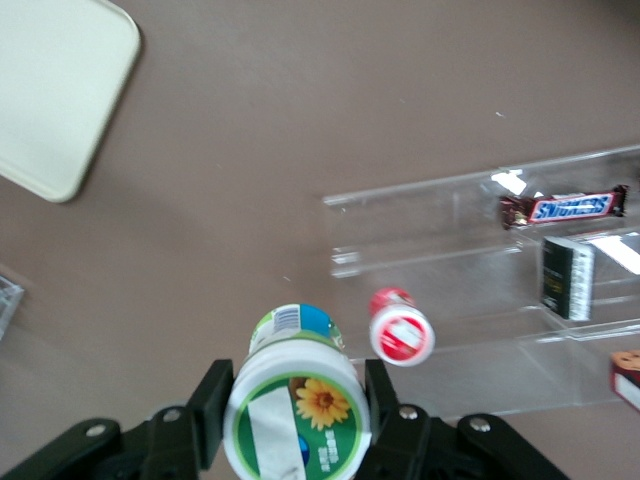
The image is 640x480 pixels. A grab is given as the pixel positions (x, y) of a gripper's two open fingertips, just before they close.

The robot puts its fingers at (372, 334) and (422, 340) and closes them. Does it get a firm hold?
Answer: No

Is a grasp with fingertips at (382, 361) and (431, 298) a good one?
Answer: Yes

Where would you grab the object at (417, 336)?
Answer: [[361, 339], [435, 313]]

